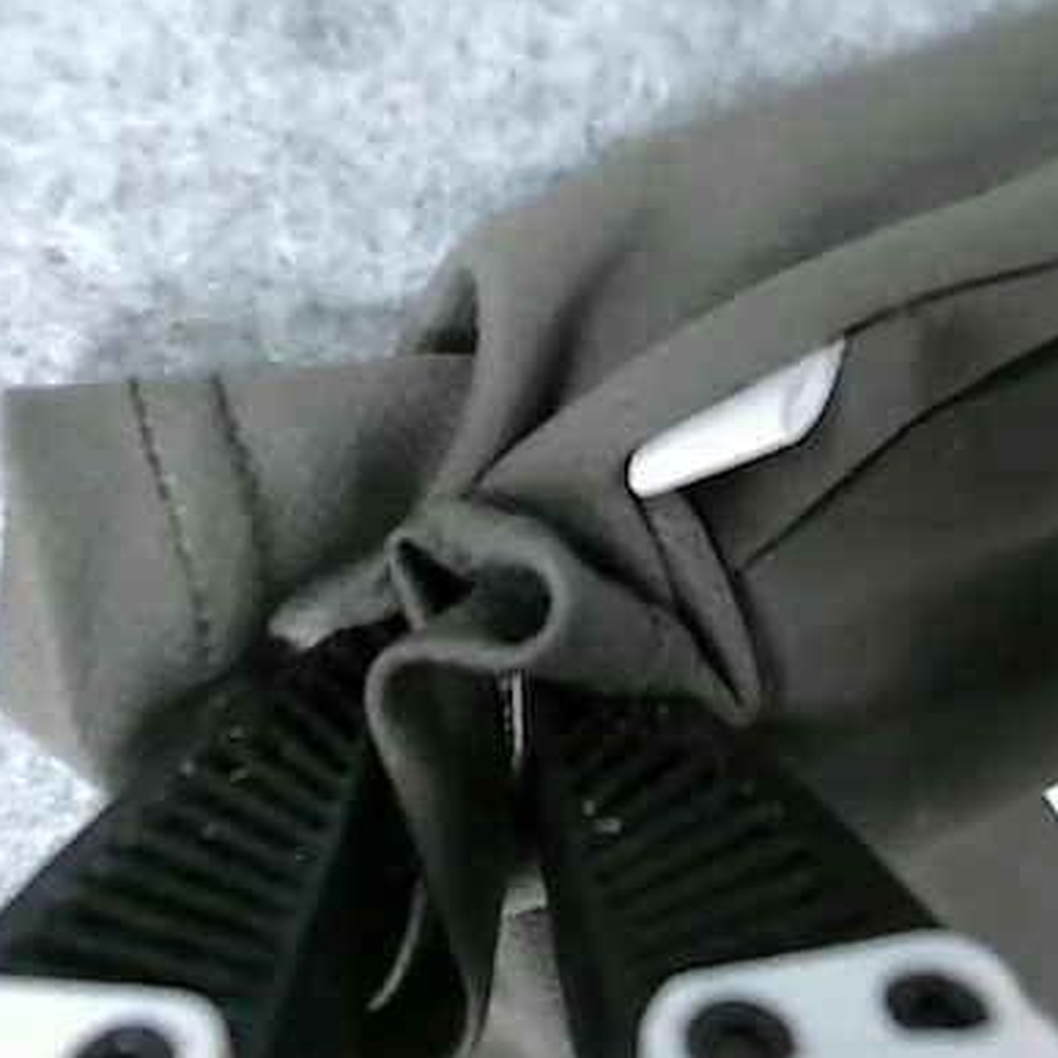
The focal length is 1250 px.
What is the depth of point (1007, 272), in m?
0.116
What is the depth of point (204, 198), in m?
0.121
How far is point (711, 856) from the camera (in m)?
0.093
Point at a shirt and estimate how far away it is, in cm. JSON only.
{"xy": [999, 428], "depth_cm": 12.7}
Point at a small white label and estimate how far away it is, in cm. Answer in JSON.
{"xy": [738, 423], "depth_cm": 11.7}
